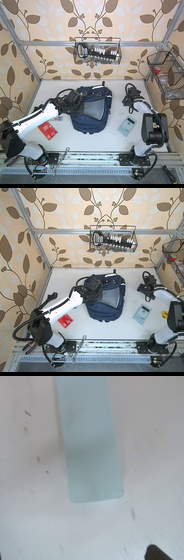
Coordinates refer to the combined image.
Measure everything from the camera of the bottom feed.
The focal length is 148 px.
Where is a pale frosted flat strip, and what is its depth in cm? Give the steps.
Position in the image: (88, 427)
Endpoints: (60, 424), (112, 418)
Span in the image = √((112 - 60)² + (424 - 418)²) = 52 px
True span ≈ 7.3 cm
Distance = focal length × true span / span in the image = 148 × 7.3 / 52 = 20.8 cm
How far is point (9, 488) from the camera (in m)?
0.208
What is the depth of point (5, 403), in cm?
22.6
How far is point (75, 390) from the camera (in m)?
0.215
